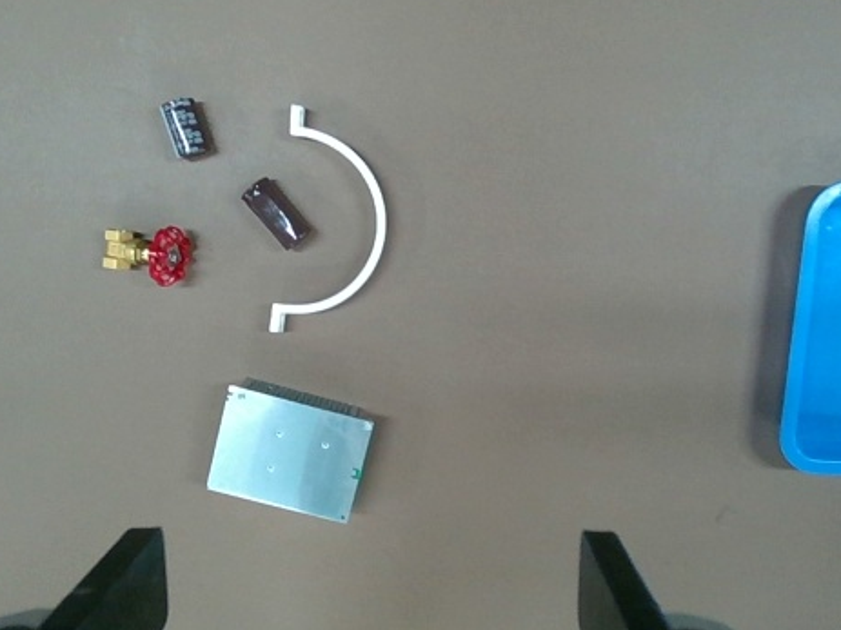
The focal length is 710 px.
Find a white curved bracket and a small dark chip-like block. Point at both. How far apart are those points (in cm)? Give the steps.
White curved bracket: pixel (298, 131), depth ≈ 59.9 cm
Small dark chip-like block: pixel (262, 196), depth ≈ 60.1 cm
Offset across the image ≈ 6.4 cm
Depth offset = 60.1 − 59.9 = 0.2 cm
Total distance = √(offset across the image² + depth offset²) = √(6.4² + 0.2²) = 6.4 cm
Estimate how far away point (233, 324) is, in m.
0.643
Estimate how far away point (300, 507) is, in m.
0.625
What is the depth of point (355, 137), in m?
0.623
